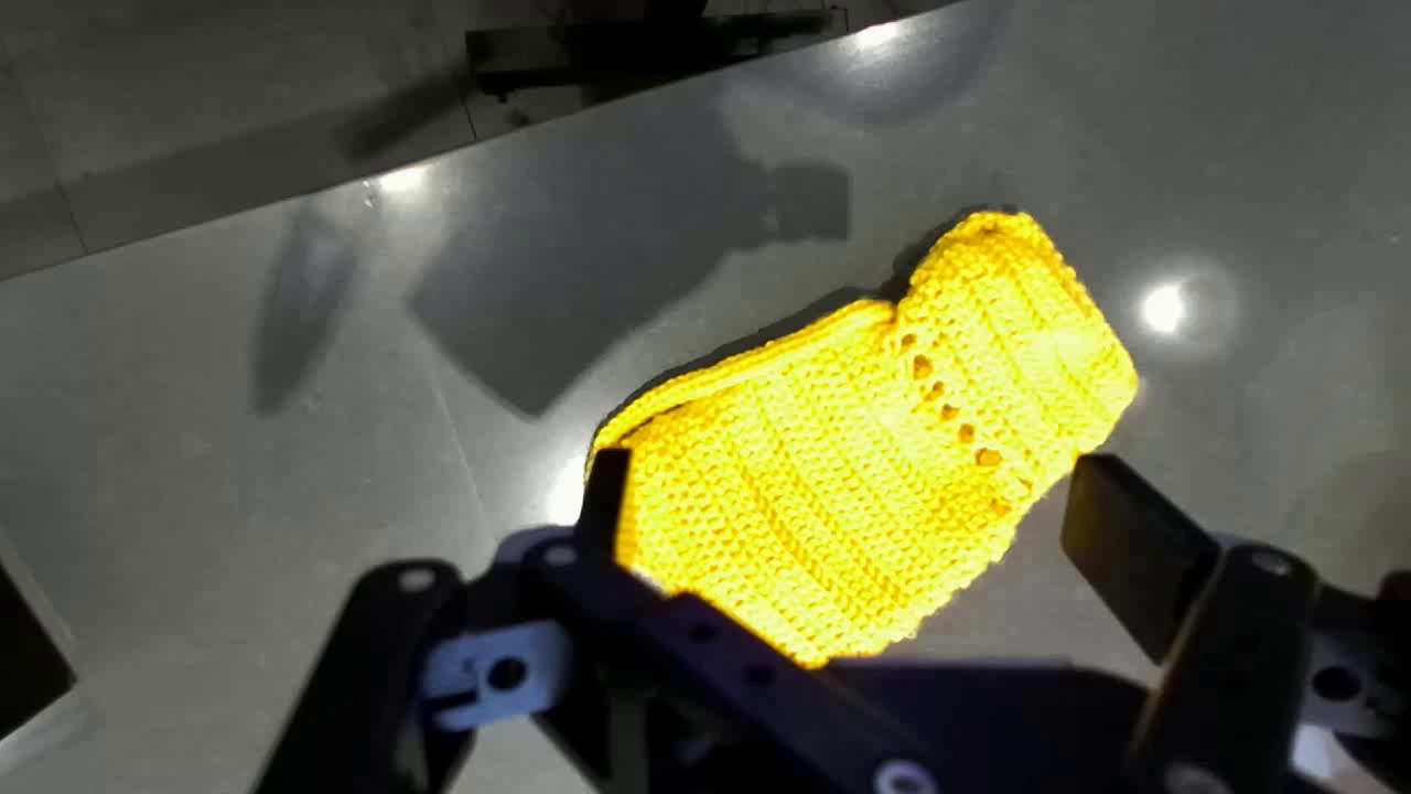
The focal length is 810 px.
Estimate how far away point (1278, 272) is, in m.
0.464
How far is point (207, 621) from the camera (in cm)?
40.7
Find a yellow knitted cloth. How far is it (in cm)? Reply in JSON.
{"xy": [850, 455], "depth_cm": 41.8}
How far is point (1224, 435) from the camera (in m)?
0.468
